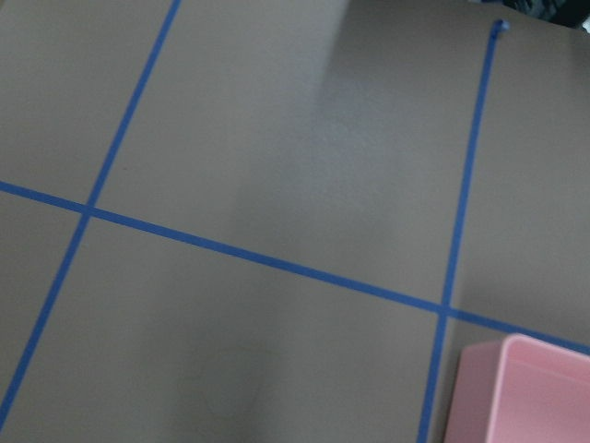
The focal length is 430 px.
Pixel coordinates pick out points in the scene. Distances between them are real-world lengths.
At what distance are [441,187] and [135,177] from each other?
1.145 feet

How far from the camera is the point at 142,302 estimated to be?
448 millimetres

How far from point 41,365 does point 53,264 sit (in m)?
0.10

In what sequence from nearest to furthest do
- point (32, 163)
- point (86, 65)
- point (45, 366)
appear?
point (45, 366) < point (32, 163) < point (86, 65)

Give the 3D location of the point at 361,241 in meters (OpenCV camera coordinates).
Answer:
(0.073, 0.024, 0.474)

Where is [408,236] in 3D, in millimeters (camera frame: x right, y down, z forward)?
(126, 19, 477)

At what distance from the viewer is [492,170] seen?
0.50m

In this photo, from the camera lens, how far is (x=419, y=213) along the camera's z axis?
1.588ft

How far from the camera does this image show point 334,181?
0.49 m

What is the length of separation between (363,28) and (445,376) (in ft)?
1.39

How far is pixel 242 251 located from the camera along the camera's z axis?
0.47m

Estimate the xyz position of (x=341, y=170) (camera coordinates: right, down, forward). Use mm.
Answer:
(53, -58, 494)

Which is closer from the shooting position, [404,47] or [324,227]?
[324,227]

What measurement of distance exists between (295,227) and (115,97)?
266 mm

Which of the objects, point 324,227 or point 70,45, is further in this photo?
point 70,45

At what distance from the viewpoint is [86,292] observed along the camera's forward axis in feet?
1.47

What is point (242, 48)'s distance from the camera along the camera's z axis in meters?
0.53

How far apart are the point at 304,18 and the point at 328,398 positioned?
0.45 m

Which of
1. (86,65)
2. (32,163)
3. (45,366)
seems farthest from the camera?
(86,65)

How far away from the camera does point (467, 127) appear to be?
513mm

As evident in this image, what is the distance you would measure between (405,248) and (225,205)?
0.21 m

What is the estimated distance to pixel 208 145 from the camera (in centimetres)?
49.6

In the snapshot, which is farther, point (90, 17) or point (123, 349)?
point (90, 17)
